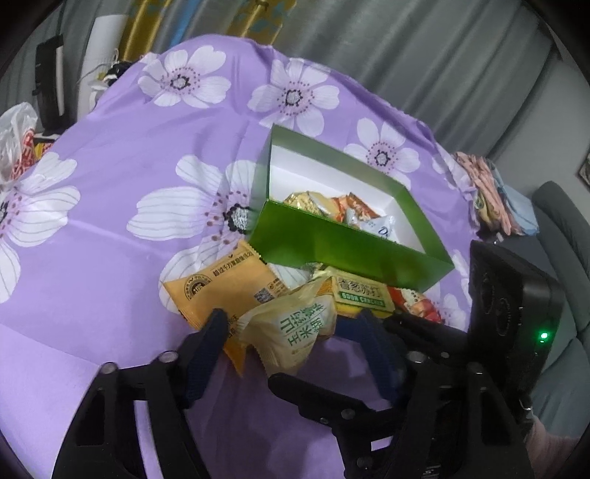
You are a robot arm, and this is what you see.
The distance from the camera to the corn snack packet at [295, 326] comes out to five inches.
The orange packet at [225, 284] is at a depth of six inches.
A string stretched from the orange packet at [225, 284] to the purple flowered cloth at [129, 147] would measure ten inches.
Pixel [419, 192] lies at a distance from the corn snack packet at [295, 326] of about twenty-five inches.
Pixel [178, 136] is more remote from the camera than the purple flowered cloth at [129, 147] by two inches.
